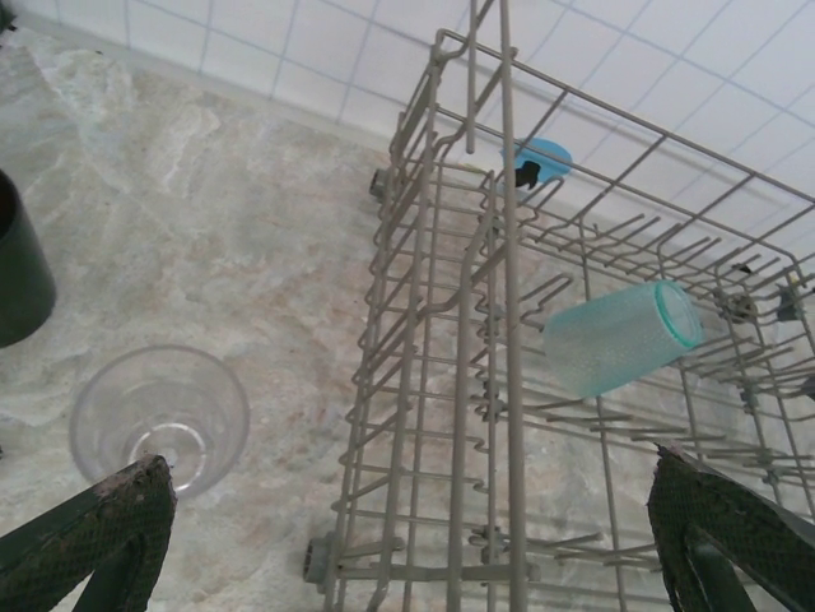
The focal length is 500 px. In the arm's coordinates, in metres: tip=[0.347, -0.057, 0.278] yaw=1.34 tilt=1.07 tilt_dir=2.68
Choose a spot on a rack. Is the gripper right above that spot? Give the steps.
Rack: pixel (493, 494)
Going straight down, the gripper lands at: (245, 570)
Offset right in the picture: about 0.172 m
Offset up in the picture: about 0.055 m
Picture right, in the arm's axes = (cos(yaw), sin(yaw)) = (cos(1.34), sin(1.34)) = (0.229, 0.973)
Picture up, in the arm's axes = (-sin(yaw), cos(yaw)) = (-0.973, 0.229)
Move = offset right * picture right + offset up * picture up = 0.172 * (0.229, 0.973) + 0.055 * (-0.973, 0.229) = (-0.014, 0.180) m
Target = tip + move = (0.347, -0.057) + (-0.014, 0.180) = (0.333, 0.123) m
Length of the move = sqrt((-0.014)^2 + 0.180^2) = 0.181 m
Lined up (within 0.02 m)? 0.181 >= 0.02, so no
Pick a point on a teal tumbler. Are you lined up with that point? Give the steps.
Teal tumbler: pixel (609, 341)
Going straight down, the gripper lands at: (245, 570)
Offset right in the picture: about 0.227 m
Offset up in the picture: about 0.151 m
Picture right, in the arm's axes = (cos(yaw), sin(yaw)) = (cos(1.34), sin(1.34)) = (0.229, 0.973)
Picture up, in the arm's axes = (-sin(yaw), cos(yaw)) = (-0.973, 0.229)
Move = offset right * picture right + offset up * picture up = 0.227 * (0.229, 0.973) + 0.151 * (-0.973, 0.229) = (-0.095, 0.255) m
Target = tip + move = (0.347, -0.057) + (-0.095, 0.255) = (0.252, 0.198) m
Length of the move = sqrt((-0.095)^2 + 0.255^2) = 0.272 m
Lined up (within 0.02 m)? 0.272 >= 0.02, so no
